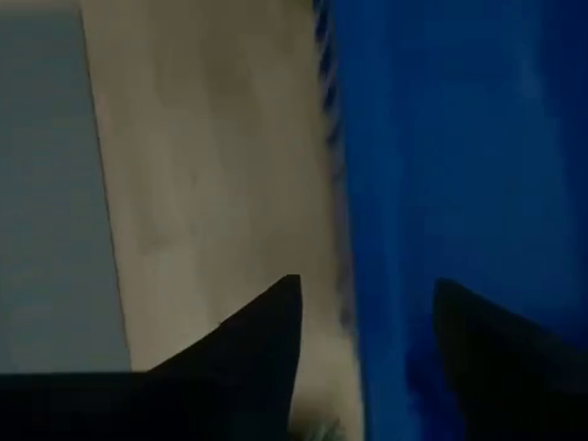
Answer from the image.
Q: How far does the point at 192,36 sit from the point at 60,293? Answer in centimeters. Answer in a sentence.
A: The distance separating the point at 60,293 and the point at 192,36 is roughly 25.6 centimeters.
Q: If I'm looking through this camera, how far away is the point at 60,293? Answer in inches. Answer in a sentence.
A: From where the picture was taken, the point at 60,293 is about 13.9 inches away.
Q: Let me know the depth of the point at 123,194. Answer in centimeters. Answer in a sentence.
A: The camera sees the point at 123,194 at a depth of 36.3 centimeters.
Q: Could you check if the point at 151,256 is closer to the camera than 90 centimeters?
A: Yep.
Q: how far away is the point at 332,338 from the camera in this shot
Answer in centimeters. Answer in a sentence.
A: The range from the camera to the point at 332,338 is 37.2 centimeters.
